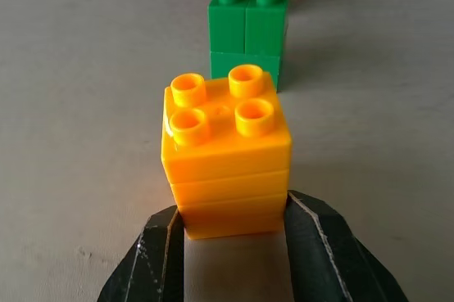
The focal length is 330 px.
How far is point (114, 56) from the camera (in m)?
0.175
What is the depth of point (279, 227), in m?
0.106
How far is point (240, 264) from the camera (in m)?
0.098
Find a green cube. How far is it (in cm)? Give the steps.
Pixel: (266, 25)
Opposite edges: (246, 24), (286, 26)
Size in the image = sqrt((286 - 246)**2 + (26 - 24)**2) = 40 px
Actual size ~ 1.6 cm
Distance = focal length * actual size / size in the image = 330 * 1.6 / 40 = 13.2 cm
